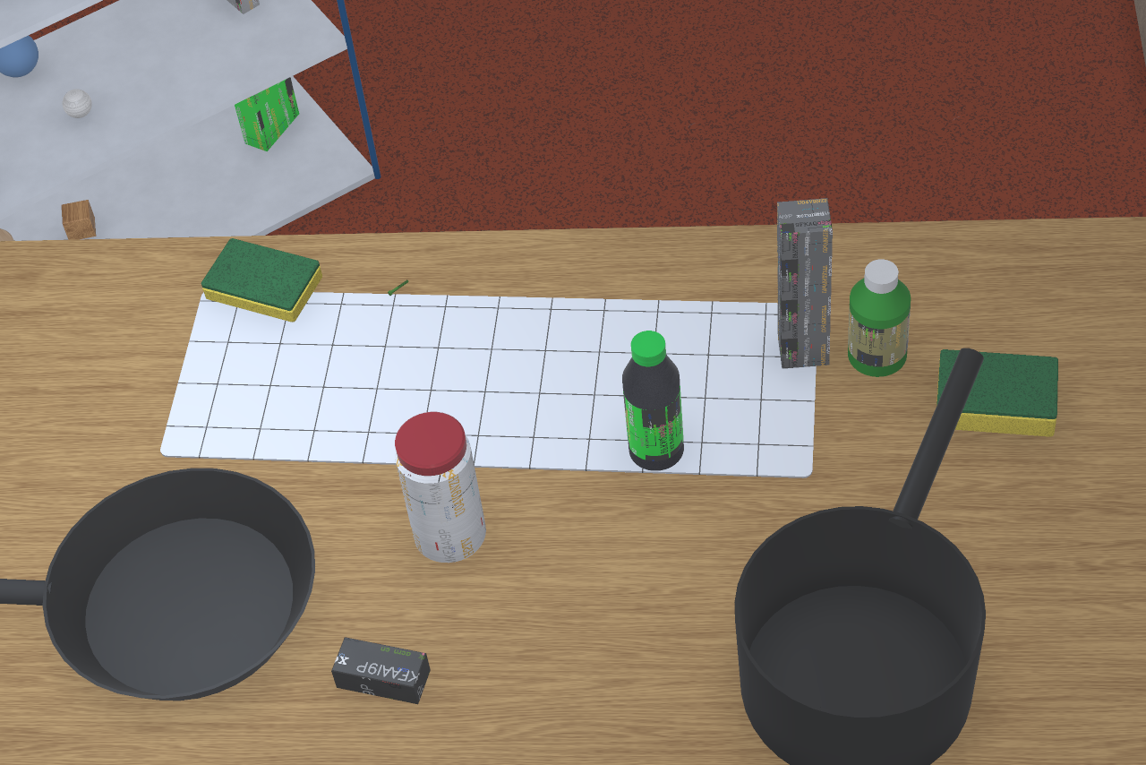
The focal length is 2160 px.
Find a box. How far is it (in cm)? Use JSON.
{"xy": [380, 670], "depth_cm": 183.0}
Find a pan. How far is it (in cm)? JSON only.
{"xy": [175, 584], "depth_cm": 193.3}
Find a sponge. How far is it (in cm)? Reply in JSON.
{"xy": [1008, 393], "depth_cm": 195.7}
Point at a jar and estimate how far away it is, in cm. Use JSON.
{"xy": [440, 486], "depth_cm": 183.3}
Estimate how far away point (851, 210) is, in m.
3.140
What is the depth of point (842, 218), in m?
3.132
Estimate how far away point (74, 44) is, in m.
3.085
